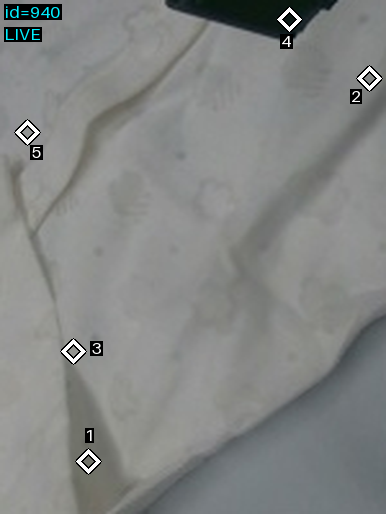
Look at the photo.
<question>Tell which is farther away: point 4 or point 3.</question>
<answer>Point 3</answer>
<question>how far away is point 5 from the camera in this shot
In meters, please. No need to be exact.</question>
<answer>0.23 m</answer>
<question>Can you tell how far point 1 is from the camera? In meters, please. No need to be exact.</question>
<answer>0.18 m</answer>
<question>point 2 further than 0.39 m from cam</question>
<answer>No</answer>
